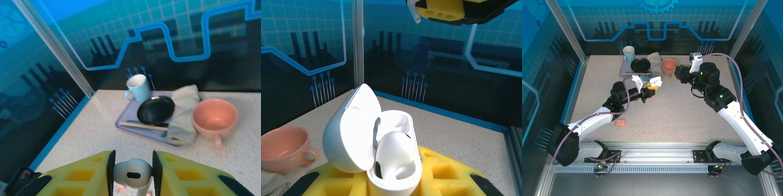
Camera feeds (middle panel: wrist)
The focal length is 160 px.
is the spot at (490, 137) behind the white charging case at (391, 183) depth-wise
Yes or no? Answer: yes
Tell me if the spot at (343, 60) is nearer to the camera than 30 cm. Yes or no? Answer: no
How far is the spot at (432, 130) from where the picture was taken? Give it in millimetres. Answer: Its depth is about 575 mm.
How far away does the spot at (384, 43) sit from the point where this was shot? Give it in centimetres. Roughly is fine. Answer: I'd say 74 cm.
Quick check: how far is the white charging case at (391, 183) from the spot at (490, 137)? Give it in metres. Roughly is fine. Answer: My estimate is 0.62 m.
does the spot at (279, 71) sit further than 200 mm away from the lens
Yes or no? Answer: yes
